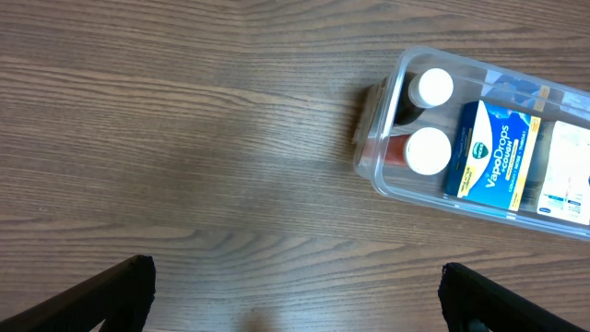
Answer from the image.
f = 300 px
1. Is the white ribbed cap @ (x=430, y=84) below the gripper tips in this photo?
No.
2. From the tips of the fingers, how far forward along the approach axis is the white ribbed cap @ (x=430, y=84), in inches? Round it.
Around 7in.
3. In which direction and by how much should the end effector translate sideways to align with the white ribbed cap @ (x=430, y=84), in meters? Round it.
Right 0.11m.
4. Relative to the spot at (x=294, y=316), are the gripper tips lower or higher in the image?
Higher.
